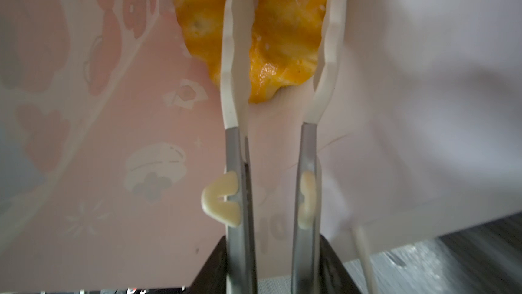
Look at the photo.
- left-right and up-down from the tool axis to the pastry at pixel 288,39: 1 cm right; 8 cm up
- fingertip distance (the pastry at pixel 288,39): 10 cm
